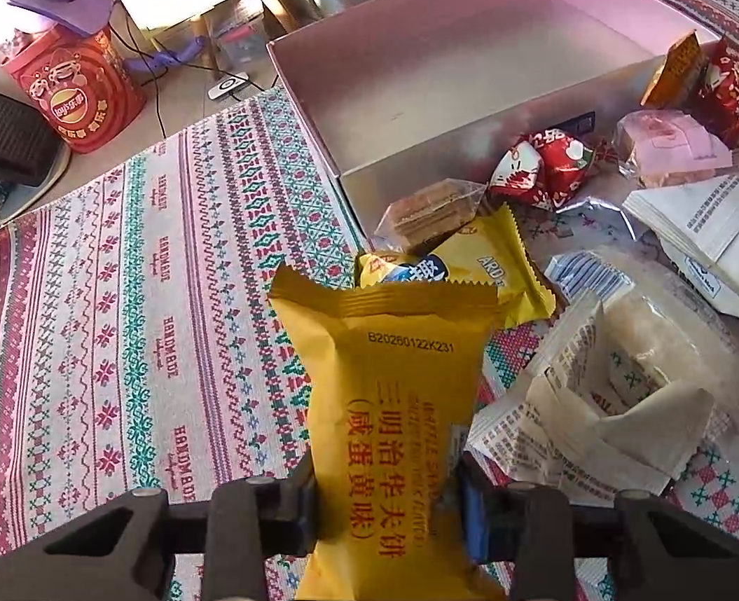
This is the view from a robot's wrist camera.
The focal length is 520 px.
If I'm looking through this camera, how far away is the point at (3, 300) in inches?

13.9 in

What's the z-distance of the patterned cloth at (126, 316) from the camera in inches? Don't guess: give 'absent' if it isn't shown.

11.5 in

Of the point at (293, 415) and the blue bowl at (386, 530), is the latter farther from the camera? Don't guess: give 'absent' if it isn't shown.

absent

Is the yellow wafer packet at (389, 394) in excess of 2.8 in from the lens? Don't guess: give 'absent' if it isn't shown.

yes

